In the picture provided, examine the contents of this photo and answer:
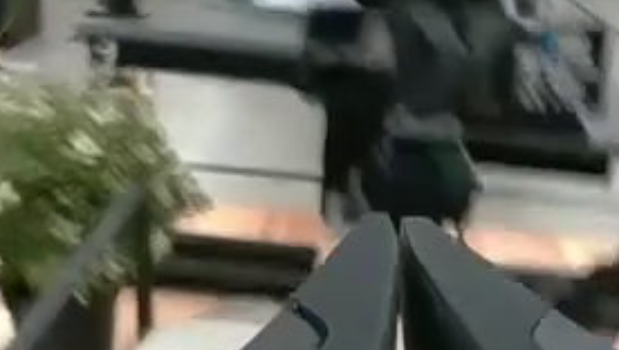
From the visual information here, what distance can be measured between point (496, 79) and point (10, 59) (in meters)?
4.10

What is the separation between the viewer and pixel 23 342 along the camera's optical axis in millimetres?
293

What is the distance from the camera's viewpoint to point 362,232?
9.9 cm

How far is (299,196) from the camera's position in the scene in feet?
9.11

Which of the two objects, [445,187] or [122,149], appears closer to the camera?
[122,149]

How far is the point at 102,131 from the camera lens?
46.4 centimetres

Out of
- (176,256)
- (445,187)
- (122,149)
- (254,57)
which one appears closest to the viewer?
(122,149)

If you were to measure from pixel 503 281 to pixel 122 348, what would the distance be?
52.1 cm

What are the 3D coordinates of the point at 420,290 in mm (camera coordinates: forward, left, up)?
(88, -13, -14)

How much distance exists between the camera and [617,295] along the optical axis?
2.097ft

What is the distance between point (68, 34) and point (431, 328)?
4793 millimetres

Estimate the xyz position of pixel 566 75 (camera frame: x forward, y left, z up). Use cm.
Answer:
(43.5, -15.7, 6.1)

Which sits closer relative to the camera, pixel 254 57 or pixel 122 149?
pixel 122 149

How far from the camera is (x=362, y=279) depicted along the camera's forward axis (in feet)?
0.27

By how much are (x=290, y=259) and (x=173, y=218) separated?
0.705ft

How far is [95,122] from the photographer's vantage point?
466mm

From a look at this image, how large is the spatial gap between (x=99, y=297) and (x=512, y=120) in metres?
0.58

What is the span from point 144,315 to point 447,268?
1.393 ft

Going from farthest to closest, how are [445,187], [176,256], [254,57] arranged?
[254,57] → [176,256] → [445,187]

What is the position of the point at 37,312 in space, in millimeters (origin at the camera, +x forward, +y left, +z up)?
(310, 113, -57)

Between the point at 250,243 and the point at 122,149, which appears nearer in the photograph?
the point at 122,149

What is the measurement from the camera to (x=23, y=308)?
50.2 cm

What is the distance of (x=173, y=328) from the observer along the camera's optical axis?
1.403 ft
